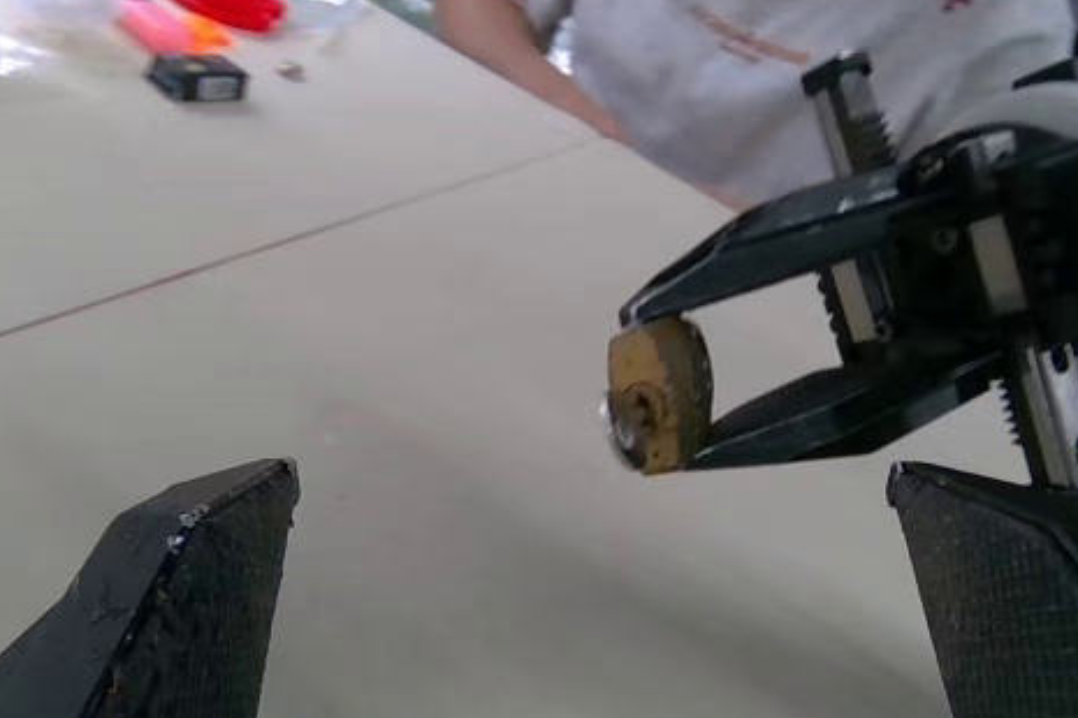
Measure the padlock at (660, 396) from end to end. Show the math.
Real span ≈ 2.9 cm
Opposite edges: (660, 320), (660, 473)
Apparent span = 473 - 320 = 153 px
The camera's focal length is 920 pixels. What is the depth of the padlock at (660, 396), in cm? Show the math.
Depth = focal length · real span / apparent span = 920 · 2.9 / 153 = 17.4 cm
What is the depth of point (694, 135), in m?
0.806
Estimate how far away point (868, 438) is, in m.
0.180
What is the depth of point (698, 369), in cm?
16.7
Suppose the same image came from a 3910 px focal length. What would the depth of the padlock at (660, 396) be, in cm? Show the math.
Depth = focal length · real span / apparent span = 3910 · 2.9 / 153 = 74.1 cm
